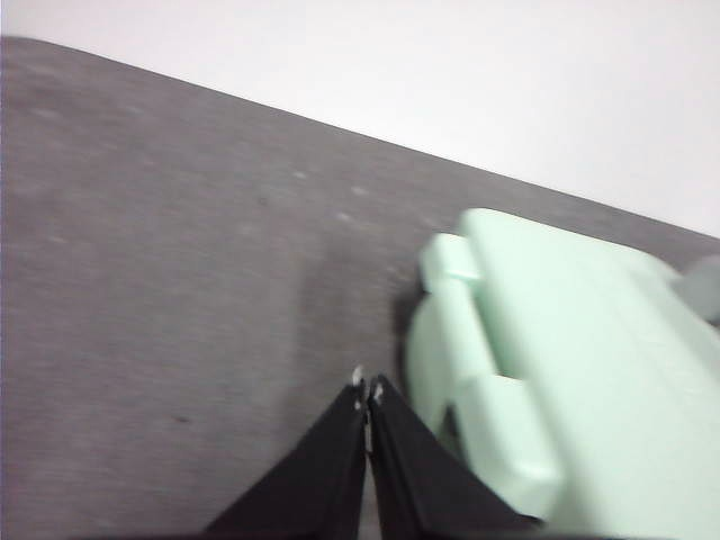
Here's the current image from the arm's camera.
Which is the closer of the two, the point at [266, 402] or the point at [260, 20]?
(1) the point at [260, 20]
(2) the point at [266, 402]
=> 2
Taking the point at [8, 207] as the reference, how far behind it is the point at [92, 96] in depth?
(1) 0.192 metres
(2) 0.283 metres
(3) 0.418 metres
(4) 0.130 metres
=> 1
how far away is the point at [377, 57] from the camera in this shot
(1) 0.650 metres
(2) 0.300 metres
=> 1
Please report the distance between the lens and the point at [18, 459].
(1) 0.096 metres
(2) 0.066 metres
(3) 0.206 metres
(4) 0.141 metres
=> 3
